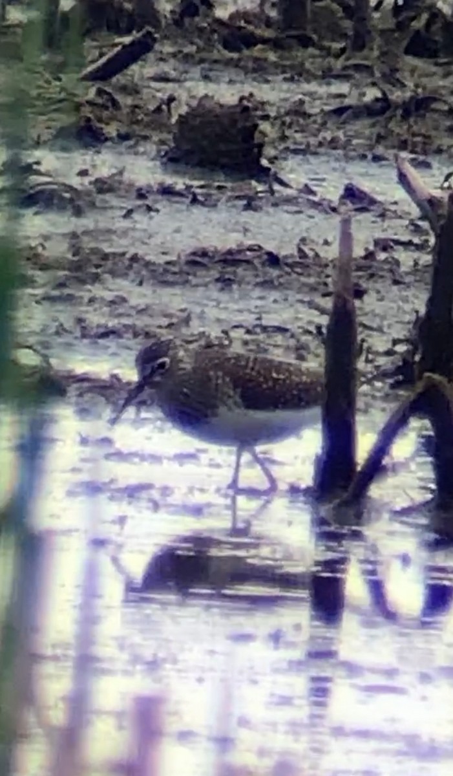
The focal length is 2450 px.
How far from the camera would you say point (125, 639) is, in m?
1.686 m, roughly.
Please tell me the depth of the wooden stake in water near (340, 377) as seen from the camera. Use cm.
Looks like 192.3 cm.
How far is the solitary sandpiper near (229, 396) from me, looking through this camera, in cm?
Somewhere near 190.8 cm.
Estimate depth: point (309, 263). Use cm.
Depth: 199.0 cm.
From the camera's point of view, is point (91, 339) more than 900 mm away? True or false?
True.
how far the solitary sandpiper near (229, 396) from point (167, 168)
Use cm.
approx 21.7 cm
